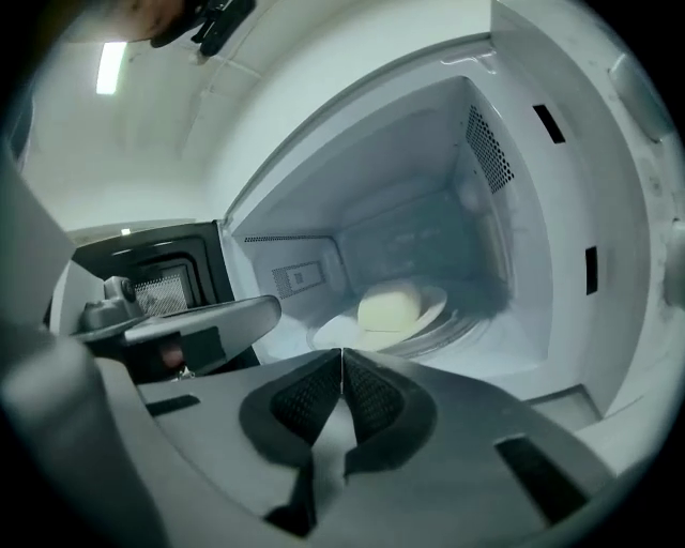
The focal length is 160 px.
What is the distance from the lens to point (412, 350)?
0.398 feet

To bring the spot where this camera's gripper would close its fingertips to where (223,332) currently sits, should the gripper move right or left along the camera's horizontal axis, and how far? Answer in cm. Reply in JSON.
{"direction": "left", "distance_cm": 5.9}

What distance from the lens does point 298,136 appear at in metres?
0.106

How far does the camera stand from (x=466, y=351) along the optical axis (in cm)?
9.7

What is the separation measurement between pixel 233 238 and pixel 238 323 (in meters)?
0.160

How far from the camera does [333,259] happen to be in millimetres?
392

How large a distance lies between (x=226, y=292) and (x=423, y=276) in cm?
34.8

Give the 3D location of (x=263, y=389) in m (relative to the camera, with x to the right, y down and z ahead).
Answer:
(-0.032, 0.048, 0.054)

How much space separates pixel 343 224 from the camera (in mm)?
362

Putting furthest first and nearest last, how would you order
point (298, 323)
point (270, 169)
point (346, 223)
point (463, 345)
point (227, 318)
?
point (346, 223) > point (298, 323) > point (270, 169) > point (463, 345) > point (227, 318)

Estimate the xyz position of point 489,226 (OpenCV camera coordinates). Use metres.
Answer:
(0.138, -0.042, 0.117)

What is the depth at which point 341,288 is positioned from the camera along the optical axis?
393 millimetres

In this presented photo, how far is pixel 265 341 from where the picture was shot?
0.663 feet

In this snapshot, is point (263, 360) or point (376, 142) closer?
point (376, 142)

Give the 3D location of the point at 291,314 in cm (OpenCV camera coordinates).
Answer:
(-8.8, 7.5, 27.1)

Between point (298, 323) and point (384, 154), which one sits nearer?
point (384, 154)

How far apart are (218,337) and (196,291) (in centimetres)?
15.1

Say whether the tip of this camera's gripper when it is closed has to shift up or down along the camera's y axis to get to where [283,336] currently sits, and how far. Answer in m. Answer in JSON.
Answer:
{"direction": "down", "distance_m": 0.044}

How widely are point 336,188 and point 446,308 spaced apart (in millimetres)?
195

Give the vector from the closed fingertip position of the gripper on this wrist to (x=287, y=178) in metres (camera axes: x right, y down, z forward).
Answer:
(-0.039, -0.132, 0.016)

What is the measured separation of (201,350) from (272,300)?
0.202 ft

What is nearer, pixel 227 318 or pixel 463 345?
pixel 227 318

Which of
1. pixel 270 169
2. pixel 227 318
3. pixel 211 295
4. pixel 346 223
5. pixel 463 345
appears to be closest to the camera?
pixel 227 318

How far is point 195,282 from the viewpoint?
165 mm

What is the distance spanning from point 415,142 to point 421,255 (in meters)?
0.235

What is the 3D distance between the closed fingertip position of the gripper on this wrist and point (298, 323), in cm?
17.5

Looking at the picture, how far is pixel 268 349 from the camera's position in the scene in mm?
199
